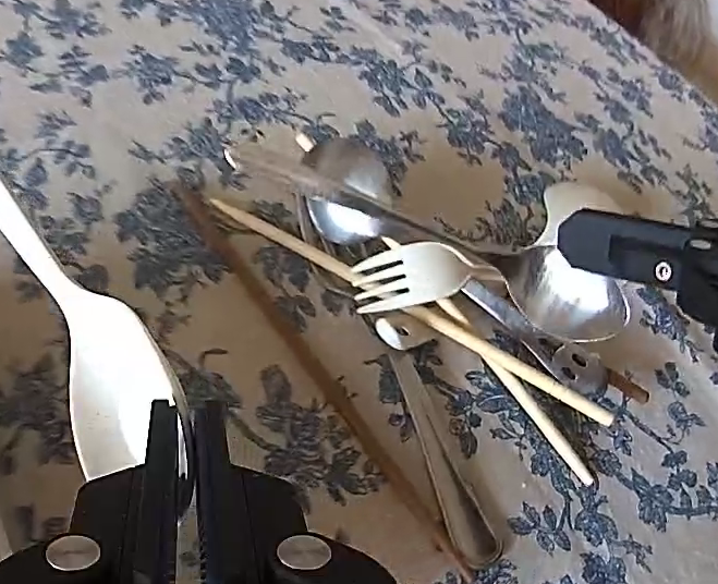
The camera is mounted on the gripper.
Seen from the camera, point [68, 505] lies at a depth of 19.9 cm.
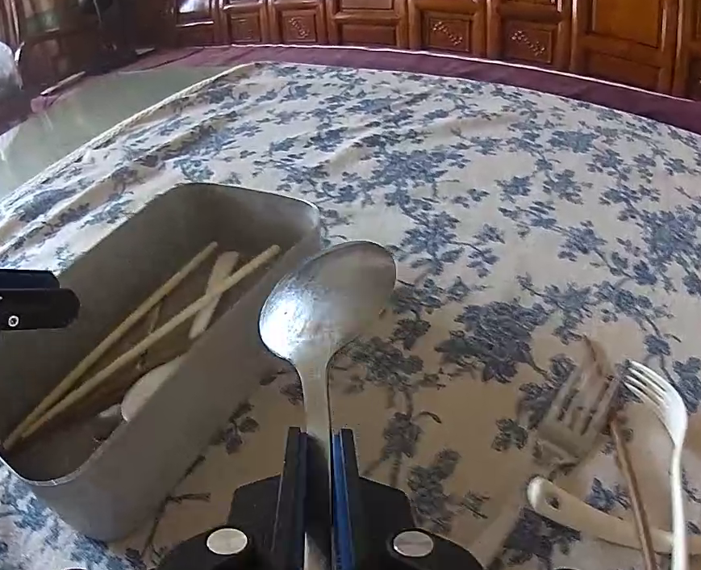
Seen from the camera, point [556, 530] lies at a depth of 17.6 cm.
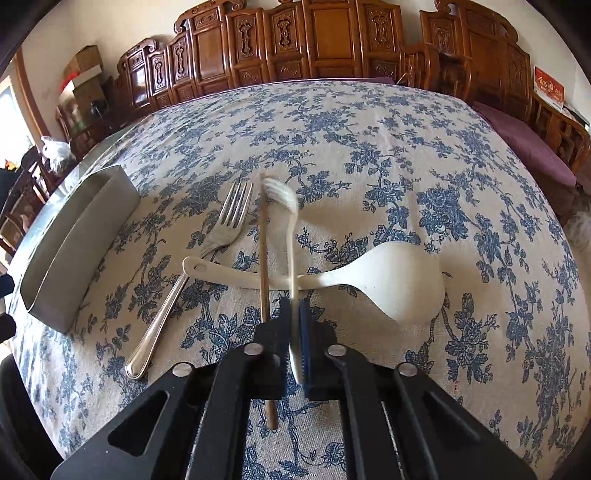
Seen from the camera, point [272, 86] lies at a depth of 46.2 cm.
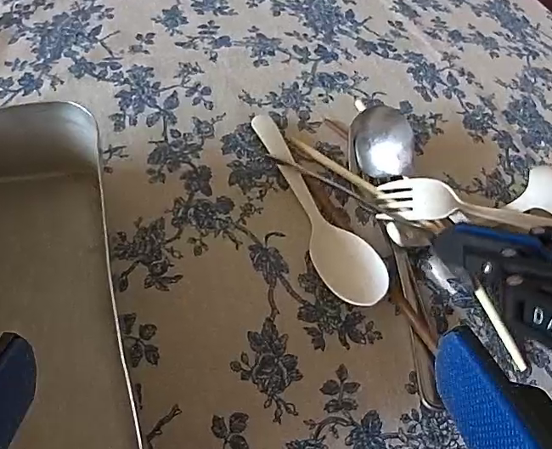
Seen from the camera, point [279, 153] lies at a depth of 32.0 cm.
